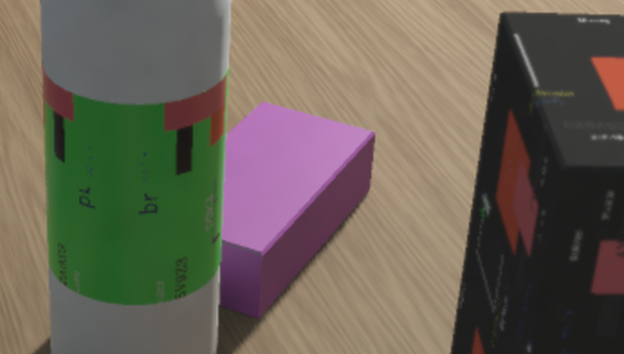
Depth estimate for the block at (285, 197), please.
583 millimetres
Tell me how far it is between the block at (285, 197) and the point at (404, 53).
208 millimetres
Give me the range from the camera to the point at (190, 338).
515 millimetres
